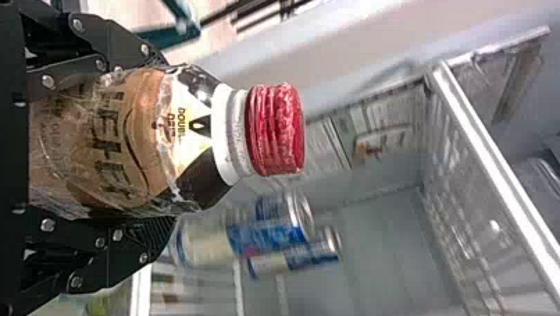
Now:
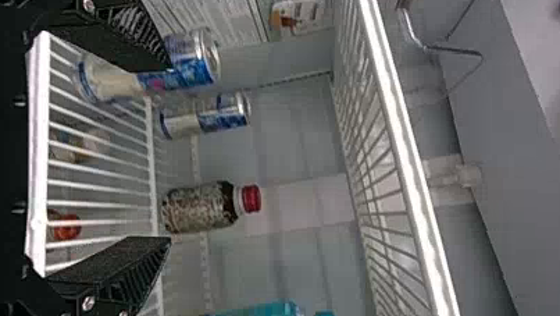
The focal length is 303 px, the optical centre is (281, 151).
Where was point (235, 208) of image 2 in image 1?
out of view
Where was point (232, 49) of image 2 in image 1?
[315, 180]
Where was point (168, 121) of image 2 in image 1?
[255, 263]
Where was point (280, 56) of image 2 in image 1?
[363, 178]
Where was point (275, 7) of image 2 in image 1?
[360, 142]
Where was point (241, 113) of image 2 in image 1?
[332, 251]
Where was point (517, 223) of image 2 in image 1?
out of view
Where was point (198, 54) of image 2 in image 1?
[293, 220]
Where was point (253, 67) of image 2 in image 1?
[336, 191]
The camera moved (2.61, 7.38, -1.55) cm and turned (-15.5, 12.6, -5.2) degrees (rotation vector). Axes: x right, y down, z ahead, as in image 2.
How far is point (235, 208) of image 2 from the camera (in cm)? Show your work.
Same point in image 1: out of view, so can't triangulate
Depth: about 39.8 cm
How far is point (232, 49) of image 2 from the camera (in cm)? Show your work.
Same point in image 1: (315, 180)
Lens distortion: small
With the camera's turn undone = (315, 180) rotated by (15.5, -12.6, 5.2) degrees = (249, 97)
Shift in y = 97 - 49 = 48 px
Pixels from centre = 97 - 151 = -54 px
Depth = (focal length * move down - pixels from centre * move ahead) / shift = (303 * 7.38 - (-54) * (-1.55)) / 48 = (2236.14 - 83.7) / 48 = 2152.44 / 48 = 44.8 cm
